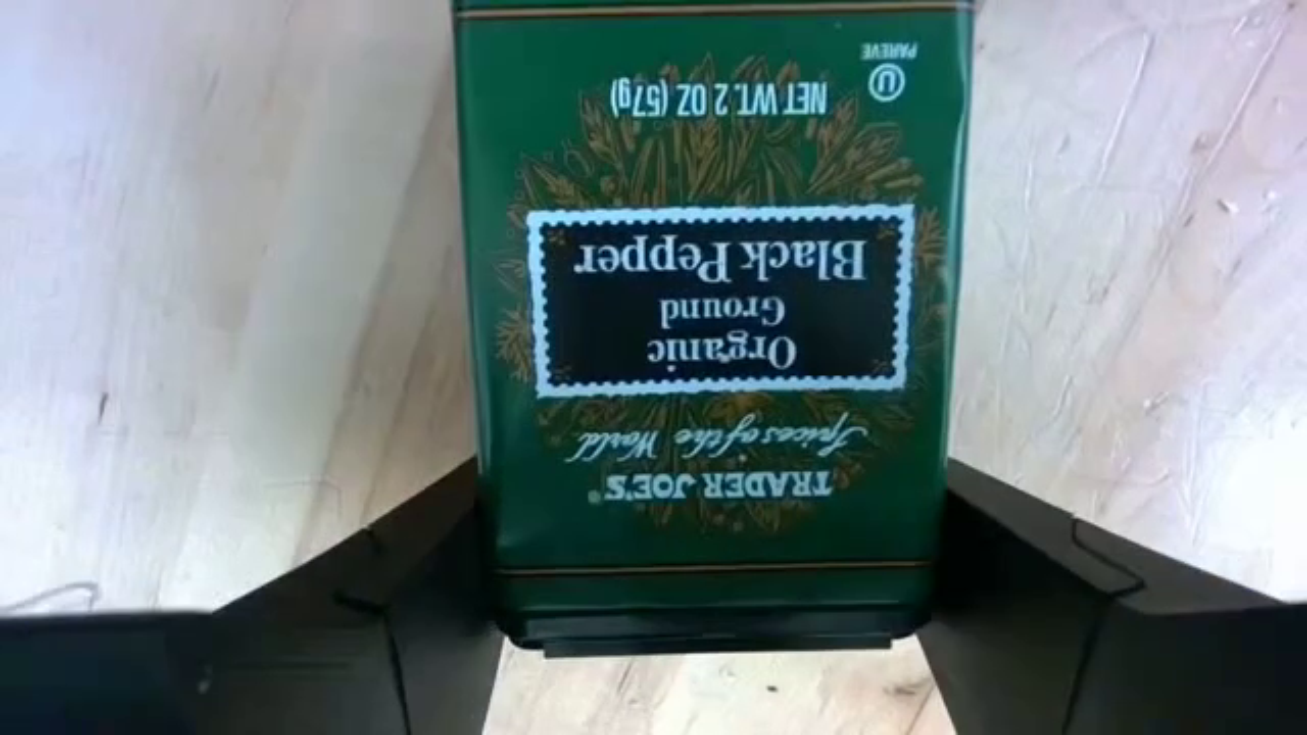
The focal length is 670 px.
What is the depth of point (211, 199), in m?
0.101
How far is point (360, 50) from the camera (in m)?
0.097
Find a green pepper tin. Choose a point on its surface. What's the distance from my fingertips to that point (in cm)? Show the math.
Where the fingertips would meet: at (715, 477), depth ≈ 10.9 cm
Green pepper tin: at (715, 145), depth ≈ 7.1 cm
Forward = object depth - fingertip depth = 7.1 - 10.9 = -3.8 cm
Right of the fingertips ≈ -0.4 cm
Down from the fingertips ≈ -4.2 cm
Straight-line distance = sqrt(forward^2 + right^2 + down^2) = sqrt((-3.8)^2 + (-0.4)^2 + (-4.2)^2) = 5.7 cm
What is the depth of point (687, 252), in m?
0.073
